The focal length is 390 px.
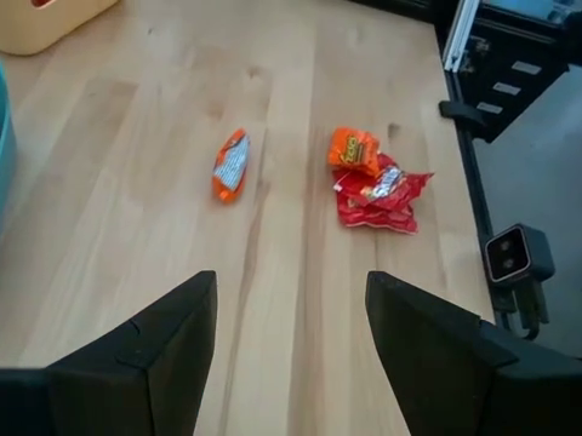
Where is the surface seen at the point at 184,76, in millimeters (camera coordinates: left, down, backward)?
(119, -158, -434)

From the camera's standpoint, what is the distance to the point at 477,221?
0.429 metres

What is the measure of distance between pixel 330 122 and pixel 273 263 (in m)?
0.197

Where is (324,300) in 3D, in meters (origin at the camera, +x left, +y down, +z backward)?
(-0.027, 0.070, -0.334)

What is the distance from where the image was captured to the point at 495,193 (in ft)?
1.502

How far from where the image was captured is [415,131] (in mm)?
485

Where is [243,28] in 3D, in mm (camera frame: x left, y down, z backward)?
(63, -247, -509)

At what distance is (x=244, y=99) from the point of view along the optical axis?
0.439 m

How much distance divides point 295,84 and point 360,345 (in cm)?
31.0

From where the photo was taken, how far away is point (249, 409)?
27.4cm

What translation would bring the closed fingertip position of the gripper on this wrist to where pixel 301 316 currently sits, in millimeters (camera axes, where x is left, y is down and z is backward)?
(-6, 60, -211)

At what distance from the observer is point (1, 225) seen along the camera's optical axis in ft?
0.956

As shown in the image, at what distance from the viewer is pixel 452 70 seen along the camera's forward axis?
0.580 meters

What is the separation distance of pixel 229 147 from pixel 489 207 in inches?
11.37

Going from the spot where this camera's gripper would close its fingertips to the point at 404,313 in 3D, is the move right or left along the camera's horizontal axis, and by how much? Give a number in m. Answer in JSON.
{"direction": "right", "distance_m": 0.023}

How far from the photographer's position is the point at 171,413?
66 millimetres

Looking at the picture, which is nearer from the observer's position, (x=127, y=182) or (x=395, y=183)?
(x=127, y=182)

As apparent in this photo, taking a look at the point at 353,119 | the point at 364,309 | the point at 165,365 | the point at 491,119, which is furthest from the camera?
the point at 491,119

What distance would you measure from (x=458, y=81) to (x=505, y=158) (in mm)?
1630

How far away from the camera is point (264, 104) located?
0.442 m

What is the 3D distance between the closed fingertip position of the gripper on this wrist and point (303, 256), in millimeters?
242

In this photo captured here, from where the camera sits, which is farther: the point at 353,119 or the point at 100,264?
the point at 353,119

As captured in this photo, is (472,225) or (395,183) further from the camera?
(472,225)

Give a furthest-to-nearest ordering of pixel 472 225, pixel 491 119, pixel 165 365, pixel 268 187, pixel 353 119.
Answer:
pixel 491 119
pixel 353 119
pixel 472 225
pixel 268 187
pixel 165 365

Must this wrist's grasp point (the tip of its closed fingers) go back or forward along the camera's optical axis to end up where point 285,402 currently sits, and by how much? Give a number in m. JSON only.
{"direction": "forward", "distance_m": 0.174}

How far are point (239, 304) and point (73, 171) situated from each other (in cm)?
19.0

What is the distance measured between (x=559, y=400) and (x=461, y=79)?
604 millimetres
